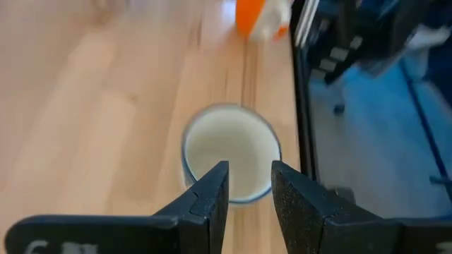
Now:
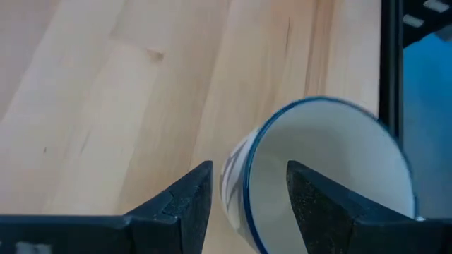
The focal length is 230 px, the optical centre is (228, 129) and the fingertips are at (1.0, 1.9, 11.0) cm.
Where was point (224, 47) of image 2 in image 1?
[181, 89]
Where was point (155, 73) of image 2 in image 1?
[133, 110]
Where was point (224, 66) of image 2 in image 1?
[182, 101]
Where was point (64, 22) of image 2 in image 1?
[69, 78]
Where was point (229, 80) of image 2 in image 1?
[185, 110]
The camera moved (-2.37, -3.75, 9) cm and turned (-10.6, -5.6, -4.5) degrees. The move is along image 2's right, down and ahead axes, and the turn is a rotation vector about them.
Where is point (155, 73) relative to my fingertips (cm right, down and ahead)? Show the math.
Match in image 1: (133, 110)
Lens distortion: small
Without the rotation = (133, 110) rotated by (10.6, 5.6, 4.5) degrees = (159, 61)
Parallax in y = 61 - 73 = -12 px
Pixels from centre = 61 - 129 = -68 px
Depth = (focal length × move down - pixels from centre × move ahead) / parallax = (230 × (-3.75) - (-68) × 9) / (-12) = (-862.5 - (-612)) / (-12) = -250.5 / (-12) = 20.9 cm
Right of the camera = (x - centre x) × depth / focal length = (155 - 228) × 20.9 / 230 = -6.6 cm
Down from the camera = (y - centre y) × depth / focal length = (73 - 129) × 20.9 / 230 = -5.1 cm
Offset = (right, down, depth) - fingertips = (-6.6, -5.1, 20.9) - (1.0, 1.9, 11.0) = (-7.6, -7.0, 9.9) cm
Would closing now pinch that exact spot? no
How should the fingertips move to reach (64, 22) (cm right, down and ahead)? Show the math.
Match in image 1: (69, 78)
Lens distortion: small
Without the rotation = (69, 78) rotated by (10.6, 5.6, 4.5) degrees = (98, 24)
Parallax in x = 98 - 64 = 34 px
Pixels from centre = 98 - 228 = -130 px
Depth = (focal length × move right - pixels from centre × move ahead) / parallax = (230 × (-2.37) - (-130) × 9) / 34 = (-545.1 - (-1170)) / 34 = 624.9 / 34 = 18.4 cm
Right of the camera ≈ -13.3 cm
Down from the camera ≈ -8.7 cm
Offset = (right, down, depth) - fingertips = (-13.3, -8.7, 18.4) - (1.0, 1.9, 11.0) = (-14.3, -10.6, 7.4) cm
Would closing now pinch that exact spot? no
